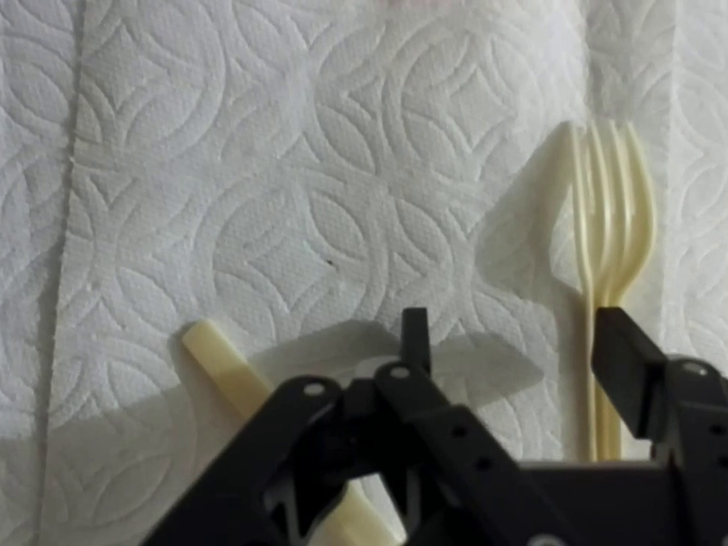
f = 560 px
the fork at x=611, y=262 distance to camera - 173 millimetres
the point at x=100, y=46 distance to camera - 171 millimetres
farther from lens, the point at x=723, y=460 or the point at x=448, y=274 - The point at x=448, y=274
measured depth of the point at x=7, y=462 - 167 millimetres
